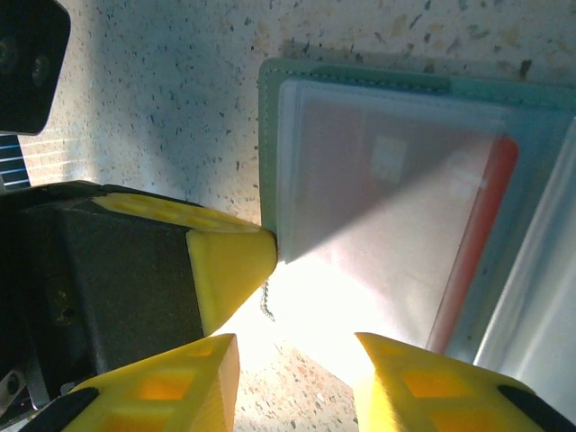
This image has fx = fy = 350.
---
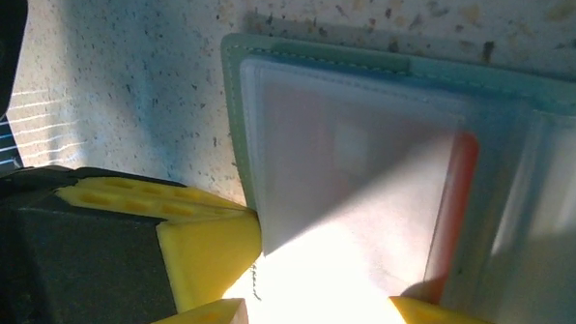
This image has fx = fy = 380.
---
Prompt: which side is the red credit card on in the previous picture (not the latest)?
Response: Right

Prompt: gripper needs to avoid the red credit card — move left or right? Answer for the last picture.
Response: Left

